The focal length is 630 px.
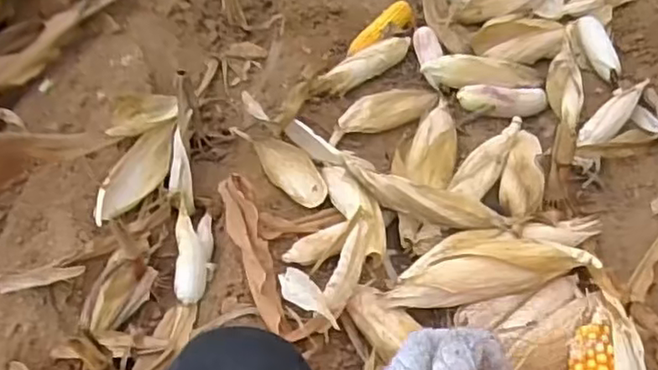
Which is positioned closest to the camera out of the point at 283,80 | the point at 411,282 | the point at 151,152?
the point at 411,282

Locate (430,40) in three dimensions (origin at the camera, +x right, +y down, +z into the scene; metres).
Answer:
(0.217, -0.309, 1.362)

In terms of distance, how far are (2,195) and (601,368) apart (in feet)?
3.627

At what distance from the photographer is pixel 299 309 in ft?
3.134

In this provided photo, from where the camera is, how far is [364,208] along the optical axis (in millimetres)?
988

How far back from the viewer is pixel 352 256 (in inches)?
37.35

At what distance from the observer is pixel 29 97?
4.537ft

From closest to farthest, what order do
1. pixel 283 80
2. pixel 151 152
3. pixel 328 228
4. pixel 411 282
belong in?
pixel 411 282
pixel 328 228
pixel 151 152
pixel 283 80

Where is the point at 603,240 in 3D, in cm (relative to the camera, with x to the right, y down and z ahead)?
(46.1, 9.4, 106.6)

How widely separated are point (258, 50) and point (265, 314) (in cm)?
70.5

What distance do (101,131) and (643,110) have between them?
101.6 cm

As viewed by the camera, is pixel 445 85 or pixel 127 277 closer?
pixel 127 277

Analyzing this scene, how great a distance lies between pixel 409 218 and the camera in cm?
104.0

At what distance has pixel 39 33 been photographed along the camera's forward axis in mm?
1440

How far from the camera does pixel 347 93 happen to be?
1297mm

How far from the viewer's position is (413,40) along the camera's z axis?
1.383m

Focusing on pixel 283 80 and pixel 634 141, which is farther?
pixel 283 80

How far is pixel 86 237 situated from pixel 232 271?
9.59 inches

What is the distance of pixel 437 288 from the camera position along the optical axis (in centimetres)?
91.9

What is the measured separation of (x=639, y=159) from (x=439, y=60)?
41.3cm

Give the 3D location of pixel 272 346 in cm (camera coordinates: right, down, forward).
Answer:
(-3.9, 11.1, 43.7)

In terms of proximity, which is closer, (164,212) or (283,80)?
(164,212)

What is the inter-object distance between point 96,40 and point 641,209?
117.0 centimetres
